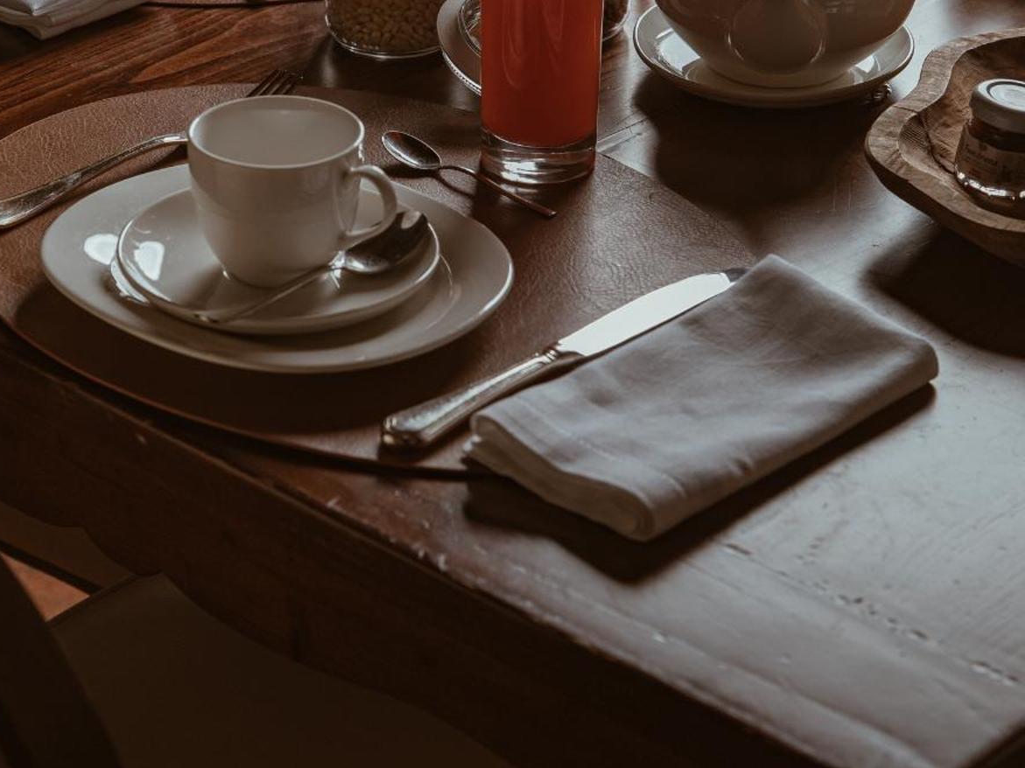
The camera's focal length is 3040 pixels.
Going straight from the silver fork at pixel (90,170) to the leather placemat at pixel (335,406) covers 24.2 centimetres.
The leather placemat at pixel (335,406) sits 135.8 centimetres from the camera.
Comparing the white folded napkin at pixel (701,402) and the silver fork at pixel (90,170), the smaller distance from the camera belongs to the white folded napkin.
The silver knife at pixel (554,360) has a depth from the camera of 136.5 centimetres.
